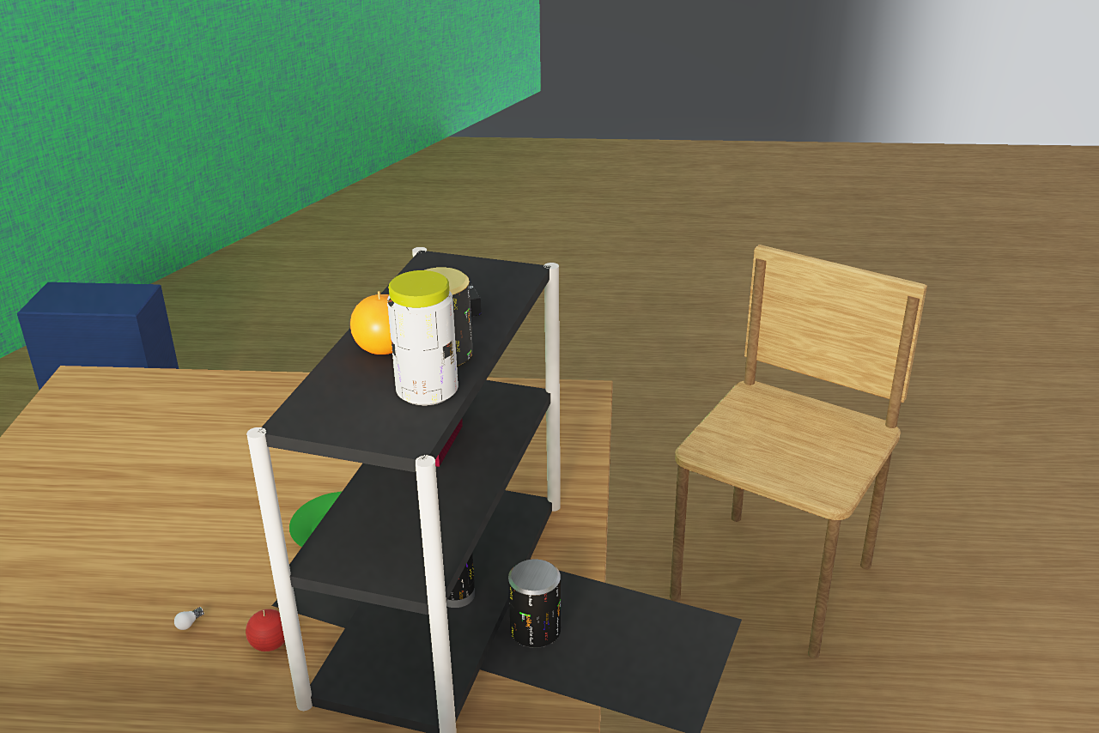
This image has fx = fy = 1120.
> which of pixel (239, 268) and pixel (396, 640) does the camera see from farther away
pixel (239, 268)
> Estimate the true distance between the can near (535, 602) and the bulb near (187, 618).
0.52 meters
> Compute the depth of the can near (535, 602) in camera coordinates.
1.57 meters
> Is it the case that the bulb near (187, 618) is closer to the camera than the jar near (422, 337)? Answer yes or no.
no
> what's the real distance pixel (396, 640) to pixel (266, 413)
0.70 meters
